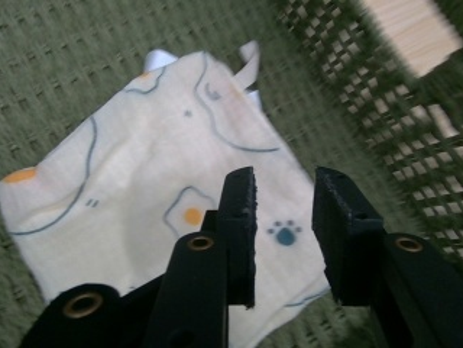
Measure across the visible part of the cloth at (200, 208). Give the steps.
Actual size: about 14.9 cm
Endpoints: (44, 294), (293, 157)
Size in the image = sqrt((293 - 44)^2 + (294 - 157)^2) = 284 px
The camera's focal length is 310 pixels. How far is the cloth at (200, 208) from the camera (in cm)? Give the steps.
Distance from the camera = focal length * actual size / size in the image = 310 * 14.9 / 284 = 16.3 cm
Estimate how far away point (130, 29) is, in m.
0.206
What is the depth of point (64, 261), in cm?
15.8
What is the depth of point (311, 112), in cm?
21.2
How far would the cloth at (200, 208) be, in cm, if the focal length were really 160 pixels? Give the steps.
Distance from the camera = focal length * actual size / size in the image = 160 * 14.9 / 284 = 8.4 cm
